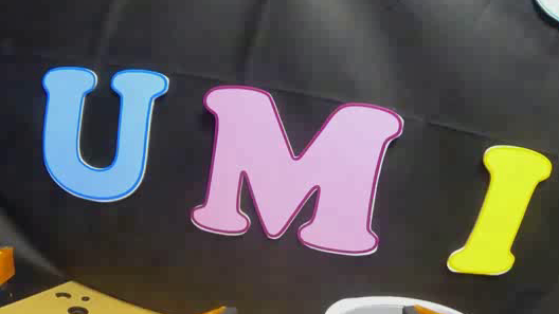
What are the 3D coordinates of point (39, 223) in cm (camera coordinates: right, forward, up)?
(-65.9, 73.7, -19.5)

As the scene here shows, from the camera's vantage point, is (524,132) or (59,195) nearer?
(524,132)

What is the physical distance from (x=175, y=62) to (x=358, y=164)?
1.441 ft

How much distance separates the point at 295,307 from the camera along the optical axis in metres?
0.670

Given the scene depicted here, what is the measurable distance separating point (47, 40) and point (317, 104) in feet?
2.369

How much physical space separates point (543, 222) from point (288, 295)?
60.0 cm

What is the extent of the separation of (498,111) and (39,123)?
1.038 metres

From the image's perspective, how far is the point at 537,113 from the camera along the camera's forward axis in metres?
0.569

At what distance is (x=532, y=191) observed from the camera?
1.877 ft

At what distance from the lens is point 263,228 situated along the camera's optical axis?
65.0cm

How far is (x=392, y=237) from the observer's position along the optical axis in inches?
24.36

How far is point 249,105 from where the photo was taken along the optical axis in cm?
62.0

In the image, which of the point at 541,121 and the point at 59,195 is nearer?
the point at 541,121

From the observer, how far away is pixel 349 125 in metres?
0.600

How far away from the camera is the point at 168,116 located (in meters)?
0.665

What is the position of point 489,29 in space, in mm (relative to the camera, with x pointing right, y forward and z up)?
(437, 575, 318)

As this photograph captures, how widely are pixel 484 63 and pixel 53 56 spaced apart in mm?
996

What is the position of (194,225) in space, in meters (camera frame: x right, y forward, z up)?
(-0.180, 0.678, -0.160)

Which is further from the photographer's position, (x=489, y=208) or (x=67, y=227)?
(x=67, y=227)

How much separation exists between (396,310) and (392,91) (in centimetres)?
45.4

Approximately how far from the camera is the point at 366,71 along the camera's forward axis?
23.72 inches
